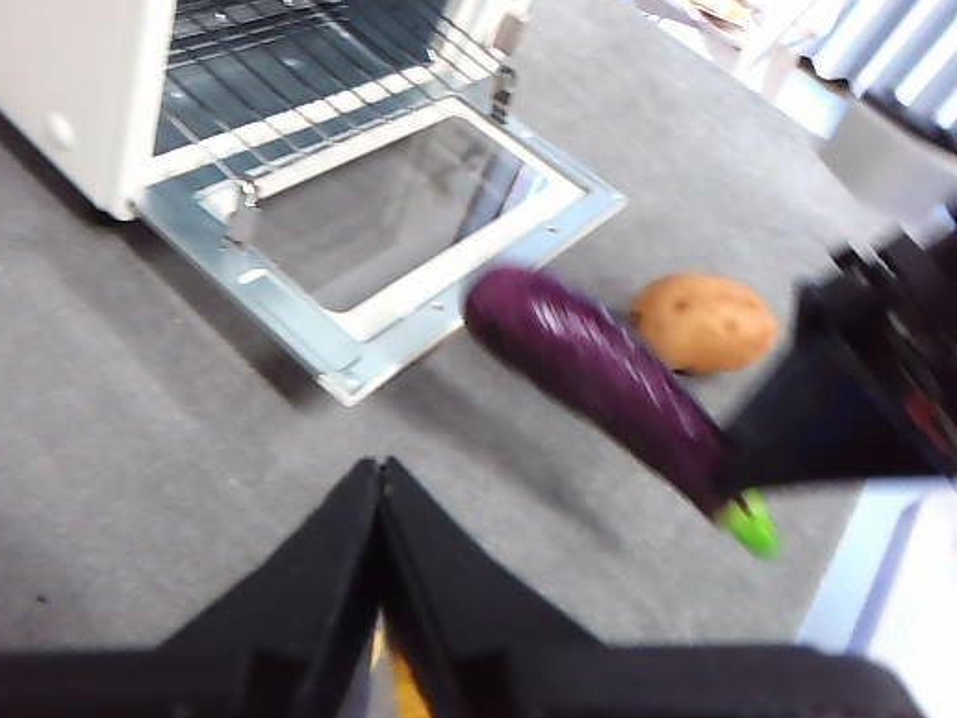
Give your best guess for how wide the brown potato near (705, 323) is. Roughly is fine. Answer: 6 cm
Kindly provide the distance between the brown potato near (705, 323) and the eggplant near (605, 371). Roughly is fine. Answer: 19 cm
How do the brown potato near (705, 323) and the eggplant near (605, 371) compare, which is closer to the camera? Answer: the eggplant
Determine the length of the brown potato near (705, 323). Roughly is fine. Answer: 9 cm
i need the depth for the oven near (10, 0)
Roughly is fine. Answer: 40 cm
